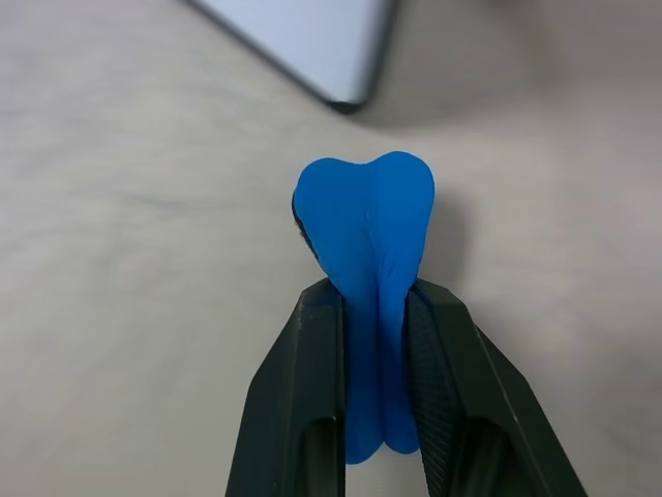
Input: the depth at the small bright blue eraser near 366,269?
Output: ~90 mm
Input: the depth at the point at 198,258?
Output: ~119 mm
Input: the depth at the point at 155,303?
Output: ~116 mm
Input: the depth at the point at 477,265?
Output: ~111 mm
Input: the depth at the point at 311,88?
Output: ~131 mm
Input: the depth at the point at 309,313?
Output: ~75 mm
